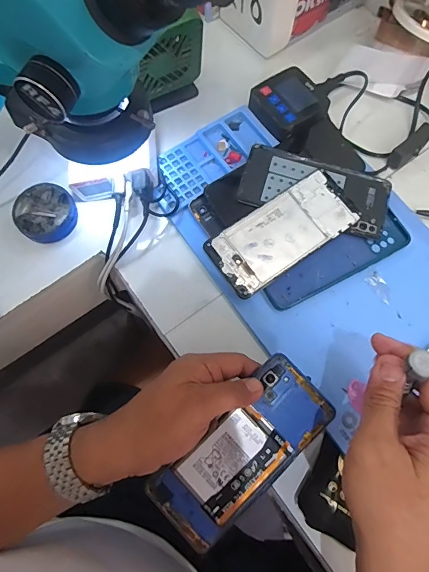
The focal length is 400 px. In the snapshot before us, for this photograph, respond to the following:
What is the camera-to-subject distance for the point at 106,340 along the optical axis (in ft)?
4.041

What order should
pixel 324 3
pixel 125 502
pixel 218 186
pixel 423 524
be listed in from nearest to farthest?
1. pixel 423 524
2. pixel 218 186
3. pixel 324 3
4. pixel 125 502

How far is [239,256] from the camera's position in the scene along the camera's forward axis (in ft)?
1.287

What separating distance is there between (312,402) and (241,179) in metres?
0.235

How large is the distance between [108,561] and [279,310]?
0.890ft

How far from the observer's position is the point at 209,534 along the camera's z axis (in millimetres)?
317

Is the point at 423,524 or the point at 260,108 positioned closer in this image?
the point at 423,524

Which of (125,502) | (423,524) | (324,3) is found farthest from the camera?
(125,502)

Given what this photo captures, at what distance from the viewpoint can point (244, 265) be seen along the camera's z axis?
0.389m

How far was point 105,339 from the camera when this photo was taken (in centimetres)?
123.1

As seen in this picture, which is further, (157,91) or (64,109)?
(157,91)

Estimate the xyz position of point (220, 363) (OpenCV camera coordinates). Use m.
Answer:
(0.005, 0.064, 0.330)

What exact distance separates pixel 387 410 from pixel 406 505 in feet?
0.174

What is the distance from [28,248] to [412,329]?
1.313 feet

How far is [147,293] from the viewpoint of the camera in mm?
407

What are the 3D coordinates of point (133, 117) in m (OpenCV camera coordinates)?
(-0.067, -0.141, 0.332)

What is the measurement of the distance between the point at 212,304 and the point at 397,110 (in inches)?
12.85

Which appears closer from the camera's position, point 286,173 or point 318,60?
point 286,173

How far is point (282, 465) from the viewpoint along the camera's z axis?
1.074 ft

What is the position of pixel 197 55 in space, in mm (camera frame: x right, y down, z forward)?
(-19, -255, 440)

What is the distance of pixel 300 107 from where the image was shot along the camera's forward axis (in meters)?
0.435

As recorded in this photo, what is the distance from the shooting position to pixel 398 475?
0.749 ft

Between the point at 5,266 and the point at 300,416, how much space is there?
329 mm
